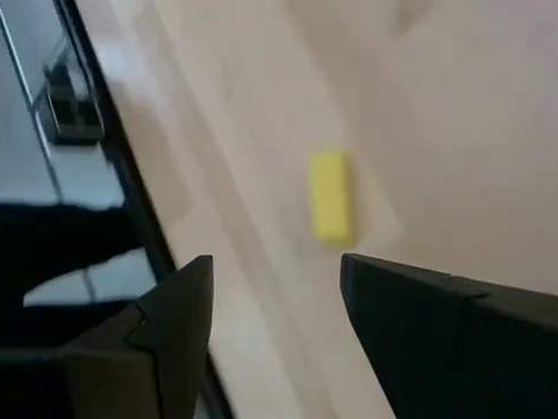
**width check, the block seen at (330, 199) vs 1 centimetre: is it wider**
Yes

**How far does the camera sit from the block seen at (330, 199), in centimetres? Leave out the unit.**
21.8

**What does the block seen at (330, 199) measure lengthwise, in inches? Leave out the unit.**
2.1

